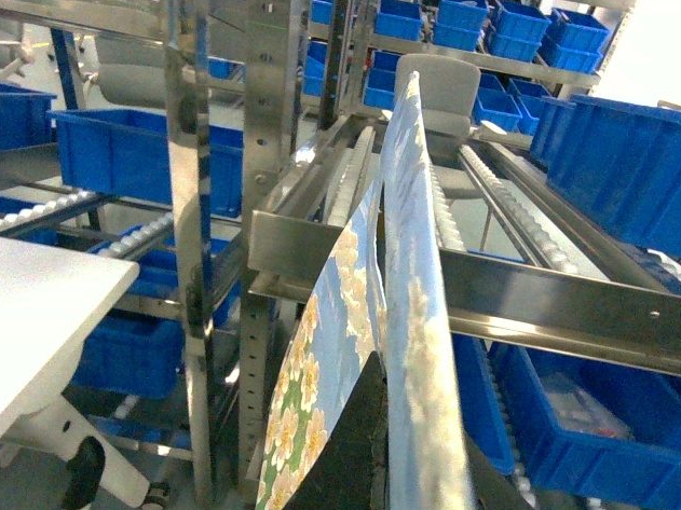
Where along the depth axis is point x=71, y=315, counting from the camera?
53.8 cm
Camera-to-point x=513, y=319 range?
49.2 cm
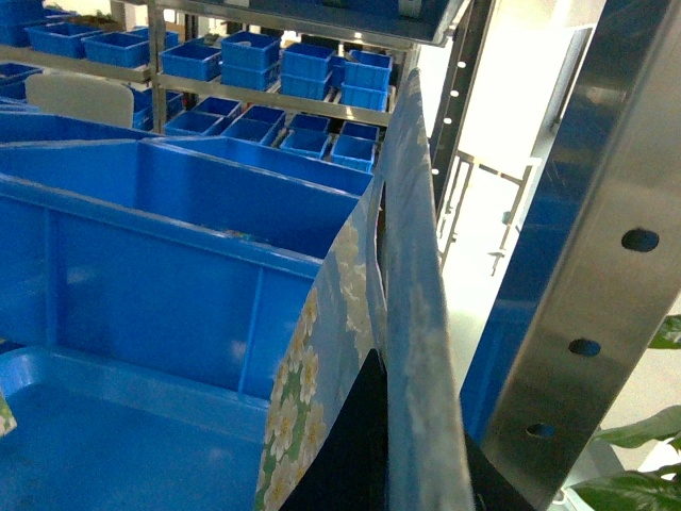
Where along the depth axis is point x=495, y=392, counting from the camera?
19.9 cm
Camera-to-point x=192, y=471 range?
34.2 cm
